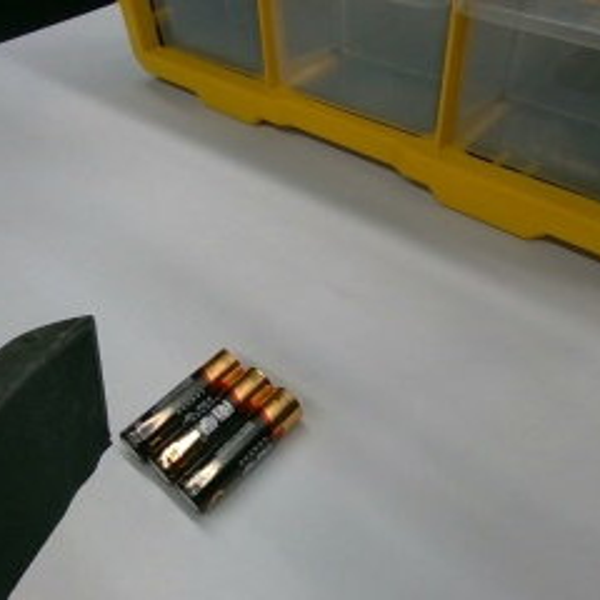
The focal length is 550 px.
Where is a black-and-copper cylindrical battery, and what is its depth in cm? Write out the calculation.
Location: (216, 473)
Endpoints: (188, 503), (292, 398)
Span in the image = √((292 - 188)² + (503 - 398)²) = 148 px
Real span ≈ 4.9 cm
Depth = focal length × real span / span in the image = 550 × 4.9 / 148 = 18.2 cm
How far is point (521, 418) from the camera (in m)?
0.194
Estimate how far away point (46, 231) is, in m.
0.287
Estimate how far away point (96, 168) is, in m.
0.328
